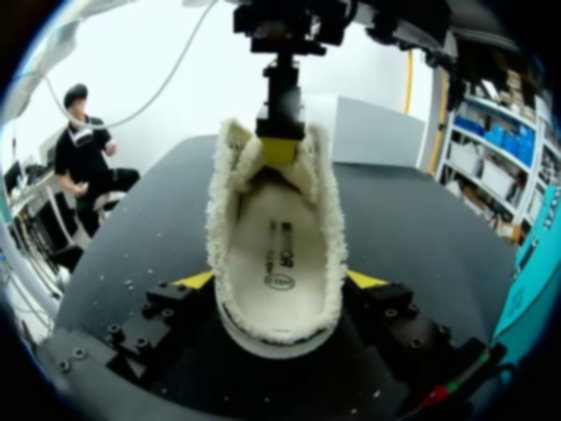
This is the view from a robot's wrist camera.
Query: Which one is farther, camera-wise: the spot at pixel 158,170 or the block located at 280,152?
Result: spot at pixel 158,170
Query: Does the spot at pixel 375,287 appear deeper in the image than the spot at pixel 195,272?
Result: nope
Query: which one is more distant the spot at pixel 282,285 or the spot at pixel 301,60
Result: spot at pixel 301,60
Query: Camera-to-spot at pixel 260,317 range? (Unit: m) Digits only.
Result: 0.079
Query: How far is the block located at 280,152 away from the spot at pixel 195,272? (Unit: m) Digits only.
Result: 0.110
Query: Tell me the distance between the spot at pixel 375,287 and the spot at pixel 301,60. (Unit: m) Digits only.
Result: 1.648
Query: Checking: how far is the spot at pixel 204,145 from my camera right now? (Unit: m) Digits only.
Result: 0.473
